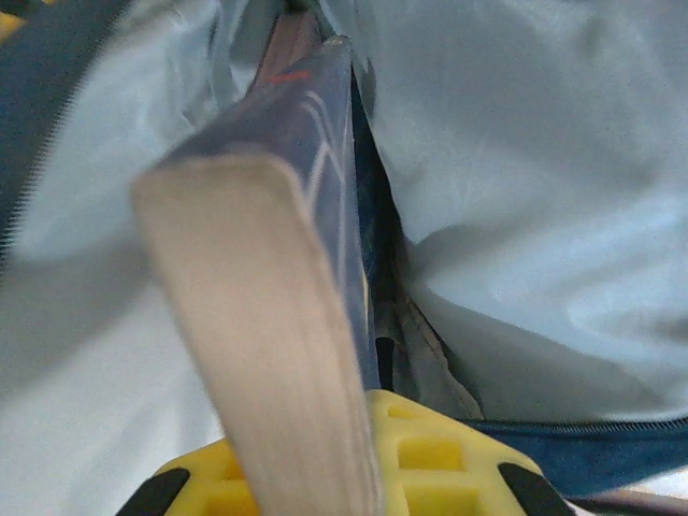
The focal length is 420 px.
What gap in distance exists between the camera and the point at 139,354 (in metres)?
0.257

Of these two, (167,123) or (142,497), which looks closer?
(142,497)

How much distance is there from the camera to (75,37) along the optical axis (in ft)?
0.590

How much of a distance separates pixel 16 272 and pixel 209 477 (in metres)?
0.206

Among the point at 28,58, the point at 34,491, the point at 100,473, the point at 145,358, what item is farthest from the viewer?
the point at 145,358

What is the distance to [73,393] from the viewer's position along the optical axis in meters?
0.225

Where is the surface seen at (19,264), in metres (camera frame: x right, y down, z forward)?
(-0.160, 0.003, 0.210)

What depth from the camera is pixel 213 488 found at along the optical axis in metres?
0.058

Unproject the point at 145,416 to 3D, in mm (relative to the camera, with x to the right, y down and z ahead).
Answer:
(-118, 96, 257)

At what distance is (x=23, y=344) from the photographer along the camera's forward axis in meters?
0.208

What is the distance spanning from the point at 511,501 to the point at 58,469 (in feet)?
0.804

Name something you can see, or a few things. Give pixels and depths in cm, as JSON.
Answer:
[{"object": "book", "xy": [270, 324], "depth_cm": 4.5}]

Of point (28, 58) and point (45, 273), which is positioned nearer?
point (28, 58)

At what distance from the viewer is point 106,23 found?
7.47 inches

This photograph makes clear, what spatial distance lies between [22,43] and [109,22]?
0.040 m

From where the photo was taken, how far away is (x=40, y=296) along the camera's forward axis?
217 millimetres

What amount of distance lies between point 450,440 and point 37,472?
0.758 feet

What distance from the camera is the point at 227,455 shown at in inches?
2.57
